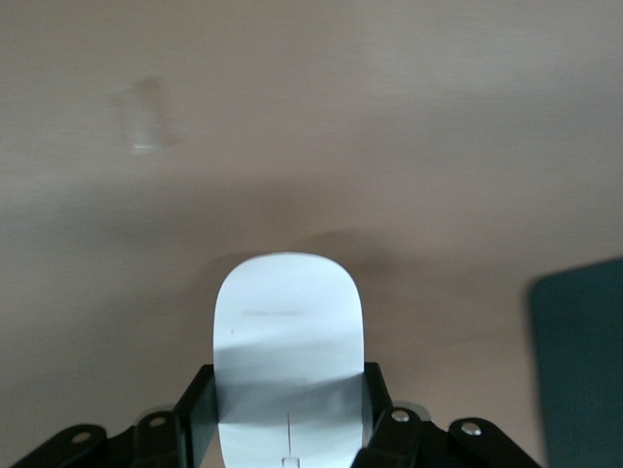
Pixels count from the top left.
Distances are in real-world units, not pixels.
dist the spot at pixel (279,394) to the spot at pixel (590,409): 7 inches.
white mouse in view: True.
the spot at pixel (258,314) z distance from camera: 6 inches.
